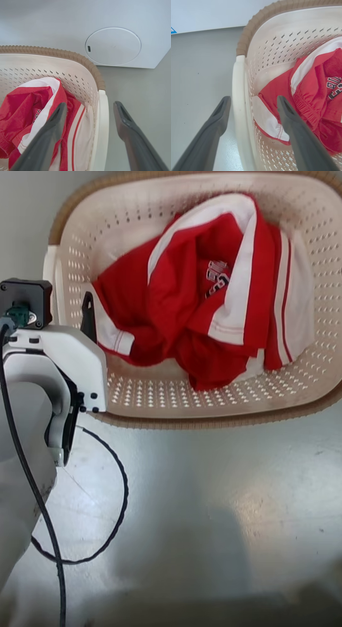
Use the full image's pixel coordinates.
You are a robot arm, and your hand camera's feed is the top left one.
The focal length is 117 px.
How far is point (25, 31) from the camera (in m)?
0.233
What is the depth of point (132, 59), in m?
0.268
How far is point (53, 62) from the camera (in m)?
0.191
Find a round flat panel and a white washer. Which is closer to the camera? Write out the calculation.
Round flat panel: pixel (113, 46), depth: about 23.7 cm
White washer: pixel (31, 23), depth: about 21.2 cm
Compare the depths: 21.2 < 23.7
Closer to the camera: white washer
